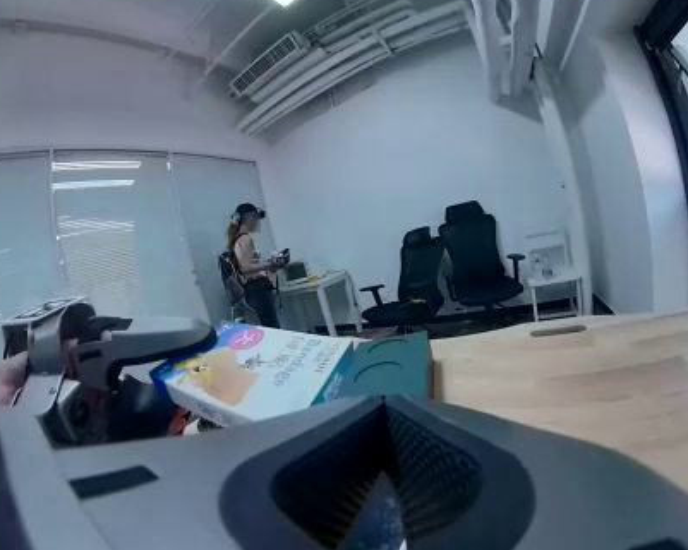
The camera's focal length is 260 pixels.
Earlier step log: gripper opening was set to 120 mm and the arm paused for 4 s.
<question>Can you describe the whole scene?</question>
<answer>A gripper is close to a bandage box and a dark green object beside a light wooden surface. Behind them is a white-walled room with exposed ceiling pipes, frosted panels, two black office chairs and white tables. A person wearing a cap and a backpack stands near one of the tables, holding a device.</answer>
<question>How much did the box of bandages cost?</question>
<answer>Can't tell from the photo.</answer>
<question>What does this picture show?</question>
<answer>It shows a gripper's view of a box labelled as bandages by a wooden tabletop, with a person and black office chairs in the background.</answer>
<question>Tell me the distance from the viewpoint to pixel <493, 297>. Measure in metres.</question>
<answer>Approximately 1.63 meters.</answer>
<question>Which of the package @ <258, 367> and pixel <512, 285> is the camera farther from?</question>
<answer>Pixel <512, 285> is the more distant one.</answer>
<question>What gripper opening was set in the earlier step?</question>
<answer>The gripper opening was set to 120 mm.</answer>
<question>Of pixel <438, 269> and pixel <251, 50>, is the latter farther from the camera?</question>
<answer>yes</answer>
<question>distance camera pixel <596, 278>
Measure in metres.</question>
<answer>About 1.53 meters.</answer>
